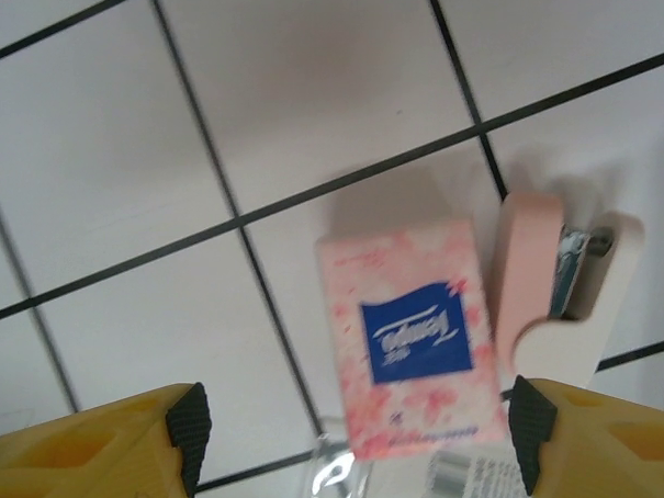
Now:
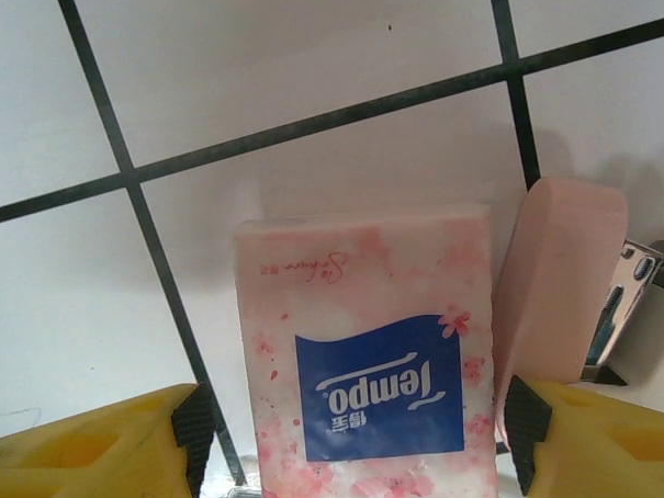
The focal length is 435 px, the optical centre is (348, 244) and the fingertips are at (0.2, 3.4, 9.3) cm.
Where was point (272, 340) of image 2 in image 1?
[344, 307]
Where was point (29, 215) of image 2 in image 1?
[170, 254]
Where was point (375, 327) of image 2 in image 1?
[408, 292]
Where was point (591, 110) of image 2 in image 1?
[537, 148]
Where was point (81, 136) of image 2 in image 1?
[208, 196]
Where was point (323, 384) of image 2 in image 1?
[377, 332]
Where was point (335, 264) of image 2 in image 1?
[379, 255]
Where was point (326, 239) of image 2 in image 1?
[373, 240]
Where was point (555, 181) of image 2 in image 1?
[515, 194]
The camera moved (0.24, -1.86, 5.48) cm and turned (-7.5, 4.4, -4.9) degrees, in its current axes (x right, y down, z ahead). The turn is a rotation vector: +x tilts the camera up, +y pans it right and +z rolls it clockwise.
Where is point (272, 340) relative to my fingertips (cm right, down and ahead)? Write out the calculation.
In image 1: (344, 307)
Lens distortion: small
Without the rotation = (344, 307) rotated by (7.5, -4.4, 4.9) degrees = (308, 248)
Shift in y = 248 − 340 = -92 px
Pixels from centre = 248 − 244 = 4 px
Depth = (focal length × move down − pixels from centre × move ahead) / shift = (435 × (-1.86) − 4 × 5.48) / (-92) = (-809.1 − 21.92) / (-92) = -831.02 / (-92) = 9.0 cm
Right of the camera = (x − centre x) × depth / focal length = (272 − 348) × 9.0 / 435 = -1.6 cm
Down from the camera = (y − centre y) × depth / focal length = (340 − 244) × 9.0 / 435 = 2.0 cm
Offset = (right, down, depth) − fingertips = (-1.6, 2.0, 9.0) − (0.2, 3.4, 9.3) = (-1.8, -1.4, -0.3) cm
Would closing now pinch that exact spot? maybe
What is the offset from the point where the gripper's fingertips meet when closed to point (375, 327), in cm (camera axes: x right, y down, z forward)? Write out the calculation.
In image 1: (408, 292)
Lens distortion: small
Without the rotation = (408, 292) rotated by (7.5, -4.4, 4.9) degrees = (372, 238)
Shift in y = 238 − 327 = -89 px
Pixels from centre = 238 − 244 = -6 px
Depth = (focal length × move down − pixels from centre × move ahead) / shift = (435 × (-1.86) − (-6) × 5.48) / (-89) = (-809.1 − (-32.88)) / (-89) = -776.22 / (-89) = 8.7 cm
Right of the camera = (x − centre x) × depth / focal length = (375 − 348) × 8.7 / 435 = 0.5 cm
Down from the camera = (y − centre y) × depth / focal length = (327 − 244) × 8.7 / 435 = 1.7 cm
Offset = (right, down, depth) − fingertips = (0.5, 1.7, 8.7) − (0.2, 3.4, 9.3) = (0.3, -1.7, -0.6) cm
Would closing now pinch that exact spot? no
